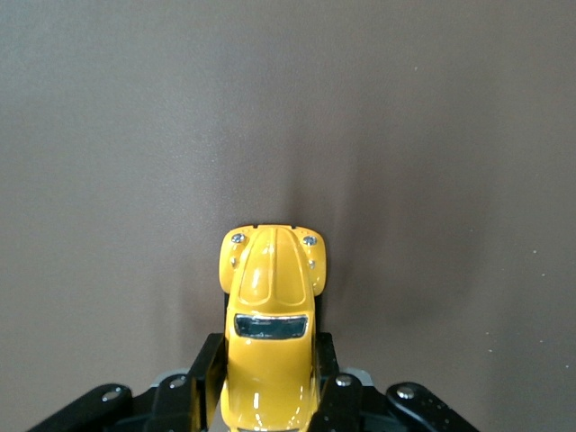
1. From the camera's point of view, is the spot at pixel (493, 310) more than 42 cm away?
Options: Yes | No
No
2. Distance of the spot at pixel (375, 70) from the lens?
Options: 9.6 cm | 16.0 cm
16.0 cm
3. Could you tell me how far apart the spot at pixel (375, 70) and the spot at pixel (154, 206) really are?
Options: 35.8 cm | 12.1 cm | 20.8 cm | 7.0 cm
12.1 cm
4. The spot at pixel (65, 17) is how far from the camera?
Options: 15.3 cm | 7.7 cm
15.3 cm
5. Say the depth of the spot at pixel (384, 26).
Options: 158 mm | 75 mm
158 mm
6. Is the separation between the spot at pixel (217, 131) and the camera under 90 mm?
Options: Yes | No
No
